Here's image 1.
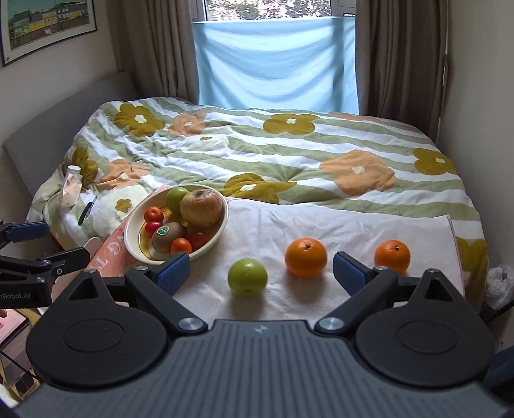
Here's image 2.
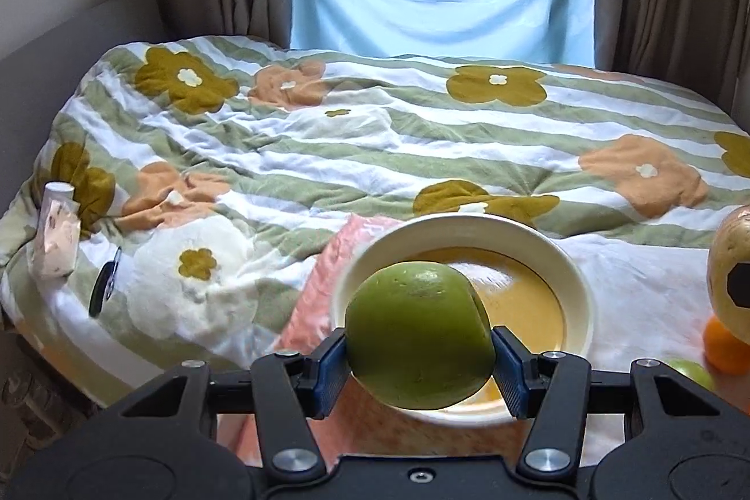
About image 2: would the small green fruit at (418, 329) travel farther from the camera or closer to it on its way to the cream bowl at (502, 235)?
Farther.
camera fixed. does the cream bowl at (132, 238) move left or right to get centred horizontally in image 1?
Right.
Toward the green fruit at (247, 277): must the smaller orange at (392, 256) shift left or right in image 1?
Left.
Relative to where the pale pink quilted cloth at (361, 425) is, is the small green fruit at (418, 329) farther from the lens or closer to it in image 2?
Closer.
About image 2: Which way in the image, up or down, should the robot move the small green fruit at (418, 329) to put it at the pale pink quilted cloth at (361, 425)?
Down.
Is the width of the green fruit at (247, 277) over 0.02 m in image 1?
Yes.
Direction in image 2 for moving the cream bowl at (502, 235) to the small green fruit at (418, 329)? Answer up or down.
Down.
